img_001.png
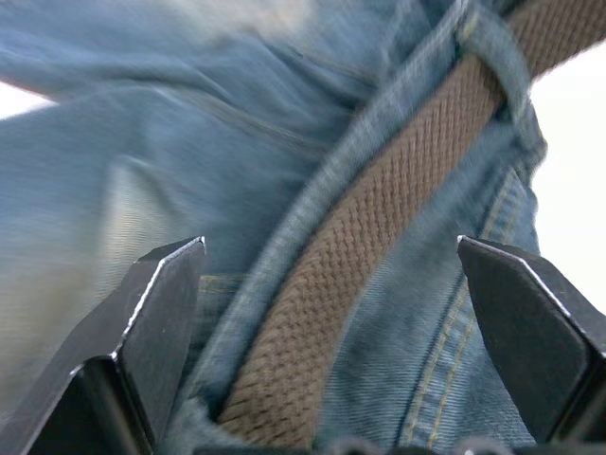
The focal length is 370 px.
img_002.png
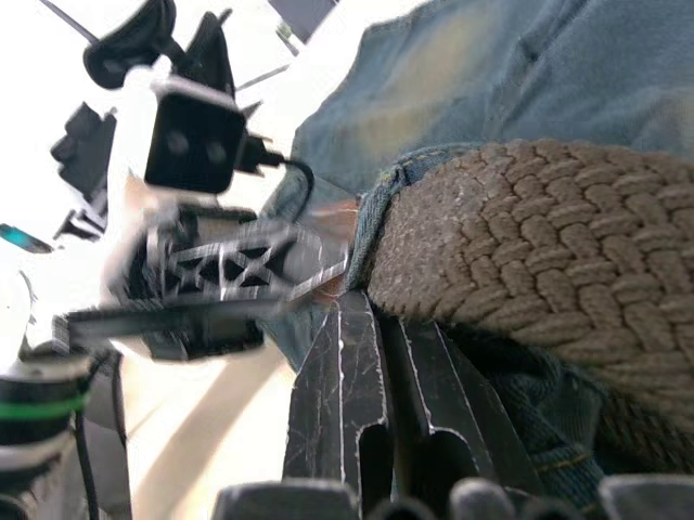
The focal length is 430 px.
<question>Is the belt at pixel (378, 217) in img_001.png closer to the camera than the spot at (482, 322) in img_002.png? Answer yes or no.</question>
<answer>no</answer>
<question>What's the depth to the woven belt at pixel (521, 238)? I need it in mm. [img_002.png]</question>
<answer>62 millimetres</answer>
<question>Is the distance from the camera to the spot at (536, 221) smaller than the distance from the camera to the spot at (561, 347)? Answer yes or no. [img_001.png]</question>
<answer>no</answer>
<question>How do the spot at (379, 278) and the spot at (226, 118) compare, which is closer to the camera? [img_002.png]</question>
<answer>the spot at (379, 278)</answer>
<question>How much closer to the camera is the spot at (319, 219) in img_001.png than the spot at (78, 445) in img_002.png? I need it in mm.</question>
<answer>158 millimetres</answer>
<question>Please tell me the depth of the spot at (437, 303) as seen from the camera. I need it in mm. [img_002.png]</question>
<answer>67 millimetres</answer>
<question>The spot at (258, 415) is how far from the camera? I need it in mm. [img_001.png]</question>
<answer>96 millimetres</answer>
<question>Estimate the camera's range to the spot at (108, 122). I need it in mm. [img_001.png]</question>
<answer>149 millimetres</answer>
